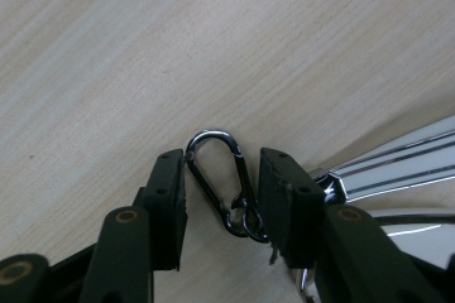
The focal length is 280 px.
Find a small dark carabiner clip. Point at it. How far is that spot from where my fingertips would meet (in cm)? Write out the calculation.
Where the fingertips would meet: at (224, 169), depth ≈ 11.4 cm
Small dark carabiner clip: at (250, 230), depth ≈ 11.6 cm
Forward = object depth - fingertip depth = 11.6 - 11.4 = 0.2 cm
Right of the fingertips ≈ 1.2 cm
Down from the fingertips ≈ 2.6 cm
Distance = √(forward² + right² + down²) = √(0.2² + 1.2² + 2.6²) = 2.9 cm
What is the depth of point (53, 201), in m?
0.117
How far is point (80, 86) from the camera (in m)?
0.111
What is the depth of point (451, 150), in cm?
10.9
